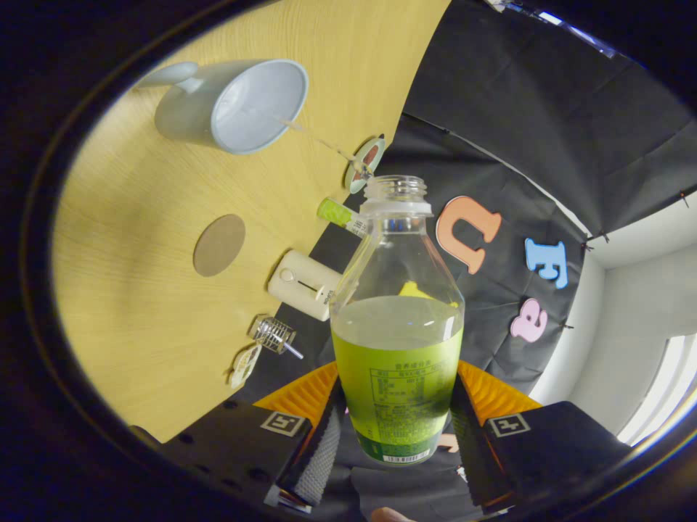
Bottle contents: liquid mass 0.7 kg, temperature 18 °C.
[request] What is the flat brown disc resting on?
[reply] The brown disc is on the light wooden table.
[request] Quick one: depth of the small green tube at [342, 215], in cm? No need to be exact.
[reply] 57 centimeters
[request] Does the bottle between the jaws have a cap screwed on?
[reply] No, the top of the bottle is open.
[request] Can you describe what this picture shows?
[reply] A gripper with orange and black jaws holds a bottle with a green label near a wooden table with a mug and other small items, with colourful letter shapes against a black backdrop.
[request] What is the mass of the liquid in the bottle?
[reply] The liquid's mass is given as 0.7 kg.
